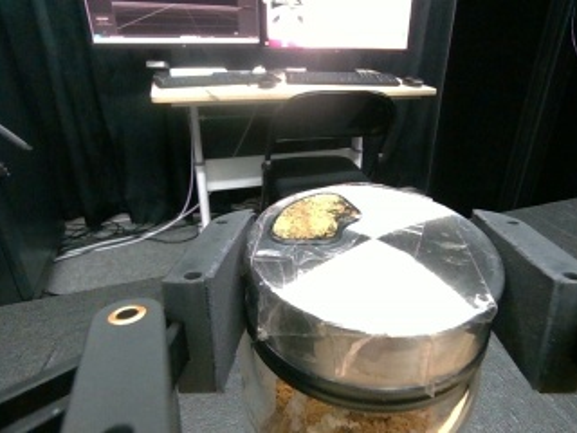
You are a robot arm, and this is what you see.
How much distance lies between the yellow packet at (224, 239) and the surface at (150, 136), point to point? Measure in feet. I don't see a yellow packet.
Locate the silver-lidded spice jar with one point. (372, 278)
Camera distance of the surface at (538, 119)? Measure in feet. The surface at (538, 119) has a depth from the camera of 3.7 feet.
Tell me the distance from the viewpoint to the surface at (338, 24). Measure in feet. Relative to the camera, the surface at (338, 24) sits at a depth of 6.6 feet.
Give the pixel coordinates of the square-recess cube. No square-recess cube in view, so I can't say.
